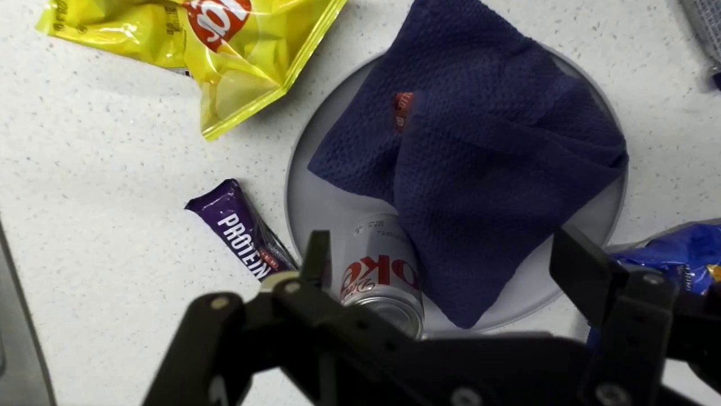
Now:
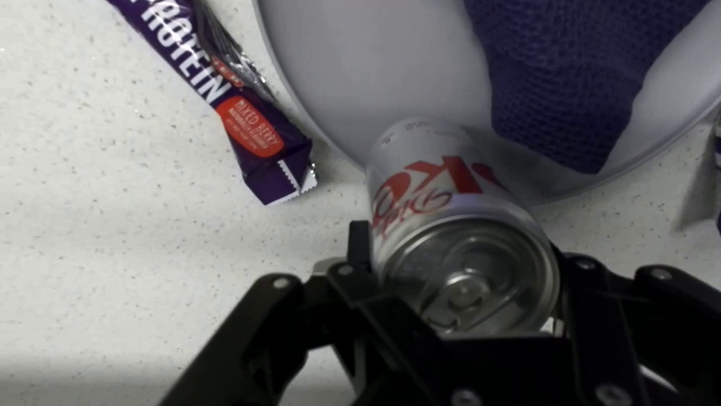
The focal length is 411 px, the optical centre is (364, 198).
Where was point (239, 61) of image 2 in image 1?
[275, 244]
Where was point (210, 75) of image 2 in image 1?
[260, 265]
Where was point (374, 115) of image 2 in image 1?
hidden
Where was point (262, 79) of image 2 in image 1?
[289, 253]
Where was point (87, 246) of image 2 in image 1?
[164, 339]
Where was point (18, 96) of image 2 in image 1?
[138, 255]
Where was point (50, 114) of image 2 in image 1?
[156, 265]
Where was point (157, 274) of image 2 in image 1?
hidden
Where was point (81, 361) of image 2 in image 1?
out of view
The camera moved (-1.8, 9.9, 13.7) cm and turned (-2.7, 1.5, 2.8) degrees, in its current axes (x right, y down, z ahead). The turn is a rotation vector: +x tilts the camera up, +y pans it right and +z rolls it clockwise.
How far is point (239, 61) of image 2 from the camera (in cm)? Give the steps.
Same point in image 1: (275, 244)
Lens distortion: small
Corrected for the turn = (275, 244) rotated by (2.7, -1.5, -2.8) degrees = (266, 229)
Disparity in y = 229 − 61 = 168 px
Pixels from centre = 229 − 198 = 31 px
Depth = (focal length × move down − pixels from centre × move ahead) ÷ disparity = (411 × 9.9 − 31 × 13.7) ÷ 168 = (4068.9 − 424.7) ÷ 168 = 3644.2 ÷ 168 = 21.7 cm
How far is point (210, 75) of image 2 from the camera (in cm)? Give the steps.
Same point in image 1: (260, 265)
Lens distortion: small
Corrected for the turn = (260, 265) rotated by (2.7, -1.5, -2.8) degrees = (252, 251)
Disparity in y = 251 − 75 = 176 px
Pixels from centre = 251 − 198 = 53 px
Depth = (focal length × move down − pixels from centre × move ahead) ÷ disparity = (411 × 9.9 − 53 × 13.7) ÷ 176 = (4068.9 − 726.1) ÷ 176 = 3342.8 ÷ 176 = 19.0 cm
